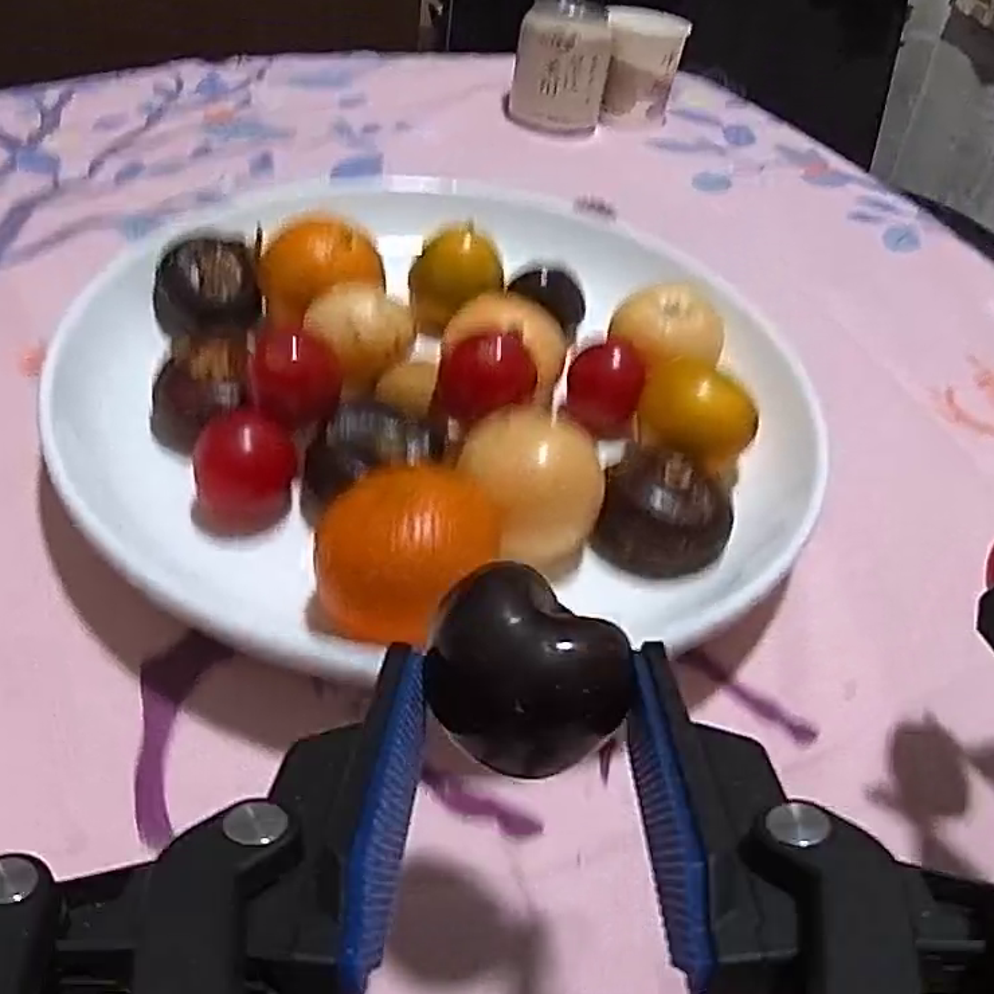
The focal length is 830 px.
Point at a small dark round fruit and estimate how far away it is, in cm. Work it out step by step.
Position in the image: (665, 517)
Edge pixels: (604, 501), (730, 532)
Span in the image = sqrt((730 - 604)^2 + (532 - 501)^2) = 130 px
Real span: about 3.8 cm
Depth = focal length * real span / span in the image = 830 * 3.8 / 130 = 24.3 cm
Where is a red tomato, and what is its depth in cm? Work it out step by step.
Position in the image: (239, 457)
Edge pixels: (245, 407), (245, 529)
Span in the image = 529 - 407 = 122 px
Real span: about 3.4 cm
Depth = focal length * real span / span in the image = 830 * 3.4 / 122 = 23.1 cm
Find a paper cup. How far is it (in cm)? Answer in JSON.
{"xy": [650, 38], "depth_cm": 53.4}
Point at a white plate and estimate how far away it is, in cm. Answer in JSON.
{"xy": [128, 493], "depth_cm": 21.9}
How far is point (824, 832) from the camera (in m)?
0.073
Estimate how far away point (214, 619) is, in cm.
17.0
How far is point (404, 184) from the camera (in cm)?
35.4
